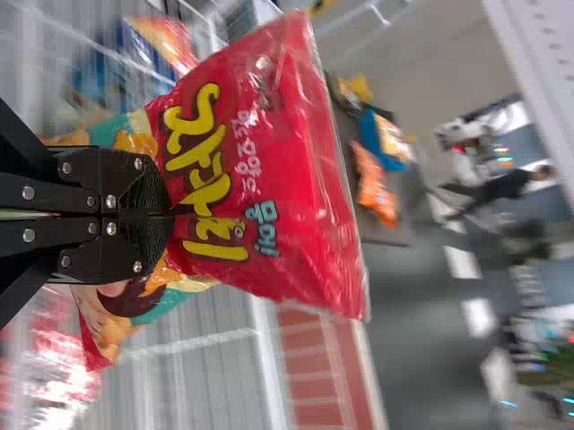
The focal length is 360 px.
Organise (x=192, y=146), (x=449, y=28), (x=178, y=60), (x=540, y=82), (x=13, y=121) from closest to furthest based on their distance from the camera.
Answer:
(x=13, y=121) → (x=192, y=146) → (x=540, y=82) → (x=178, y=60) → (x=449, y=28)

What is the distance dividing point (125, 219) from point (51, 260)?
3.3 cm

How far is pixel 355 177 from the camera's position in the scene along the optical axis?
1339 millimetres

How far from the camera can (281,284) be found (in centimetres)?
15.2

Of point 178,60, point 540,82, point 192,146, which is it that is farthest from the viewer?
point 178,60

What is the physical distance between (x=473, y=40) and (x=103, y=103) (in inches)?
63.65

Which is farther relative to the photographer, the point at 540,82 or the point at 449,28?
the point at 449,28

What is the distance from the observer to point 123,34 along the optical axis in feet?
1.580

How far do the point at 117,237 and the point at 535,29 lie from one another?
1.184ft

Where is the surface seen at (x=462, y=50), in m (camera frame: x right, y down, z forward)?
(0.774, -0.737, 1.584)

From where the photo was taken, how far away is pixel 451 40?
1.538 meters

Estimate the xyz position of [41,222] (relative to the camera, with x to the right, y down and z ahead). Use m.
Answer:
(-0.074, 0.003, 0.104)

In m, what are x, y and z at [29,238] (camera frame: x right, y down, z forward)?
(-0.075, 0.007, 0.100)

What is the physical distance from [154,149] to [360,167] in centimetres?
121.5

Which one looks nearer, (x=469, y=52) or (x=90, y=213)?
(x=90, y=213)

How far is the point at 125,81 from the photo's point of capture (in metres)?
0.479

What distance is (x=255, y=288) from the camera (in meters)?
0.160

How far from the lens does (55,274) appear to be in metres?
0.115

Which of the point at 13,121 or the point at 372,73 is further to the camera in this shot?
the point at 372,73

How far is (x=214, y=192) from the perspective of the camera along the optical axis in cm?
16.7

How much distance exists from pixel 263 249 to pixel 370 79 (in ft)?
5.975

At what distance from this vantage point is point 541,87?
0.290 metres

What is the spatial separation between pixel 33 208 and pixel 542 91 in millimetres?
353
